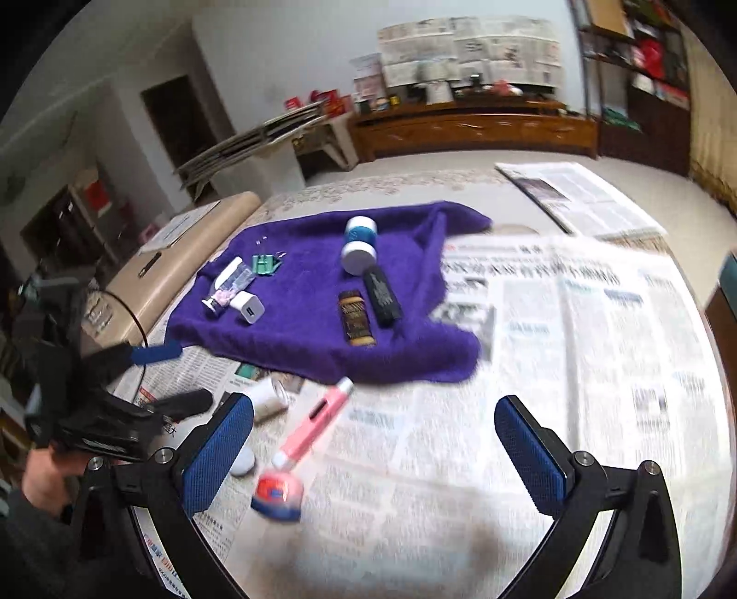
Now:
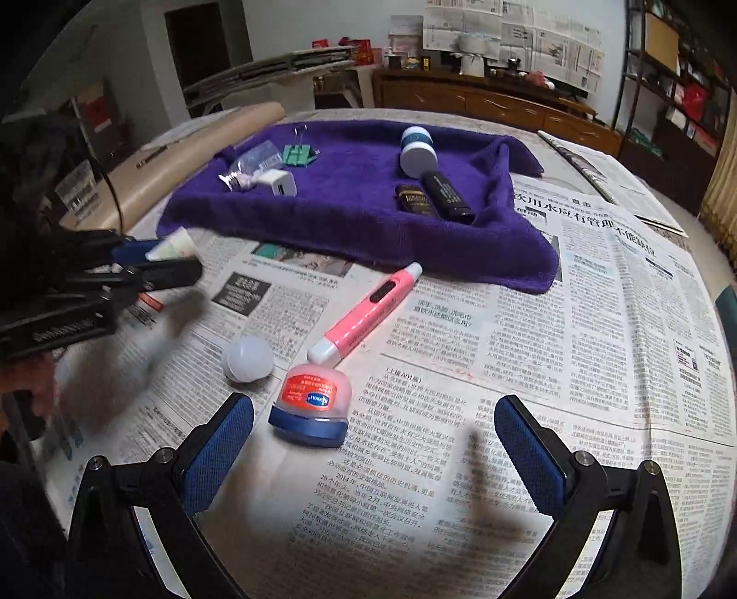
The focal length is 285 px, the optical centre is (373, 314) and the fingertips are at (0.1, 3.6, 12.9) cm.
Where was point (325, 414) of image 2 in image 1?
[285, 503]
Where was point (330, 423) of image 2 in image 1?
[285, 509]
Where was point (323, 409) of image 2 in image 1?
[280, 500]
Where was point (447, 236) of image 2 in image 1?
[364, 359]
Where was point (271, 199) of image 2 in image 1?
[237, 331]
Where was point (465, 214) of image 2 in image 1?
[394, 319]
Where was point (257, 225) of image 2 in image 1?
[233, 350]
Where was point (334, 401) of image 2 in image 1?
[287, 495]
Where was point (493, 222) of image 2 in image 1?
[401, 338]
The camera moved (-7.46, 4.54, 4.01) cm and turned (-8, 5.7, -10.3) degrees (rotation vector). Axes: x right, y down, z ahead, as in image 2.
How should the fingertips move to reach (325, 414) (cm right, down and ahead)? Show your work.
Same point in image 1: (285, 503)
Lens distortion: too large to triangulate
Depth by eye ≈ 11.6 cm
Right of the camera ≈ -2.1 cm
Down from the camera ≈ 4.3 cm
From the fingertips = (right, down, depth) - fingertips = (-2.1, 4.3, 11.6) - (0.1, 3.6, 12.9) = (-2.2, 0.7, -1.3) cm
Is that point where the fingertips would close? maybe
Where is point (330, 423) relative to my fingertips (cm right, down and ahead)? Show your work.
Same point in image 1: (285, 509)
Lens distortion: too large to triangulate
Depth by eye ≈ 11.5 cm
Right of the camera ≈ -1.9 cm
Down from the camera ≈ 4.7 cm
From the fingertips = (right, down, depth) - fingertips = (-1.9, 4.7, 11.5) - (0.1, 3.6, 12.9) = (-2.0, 1.1, -1.4) cm
Is that point where the fingertips would close? yes
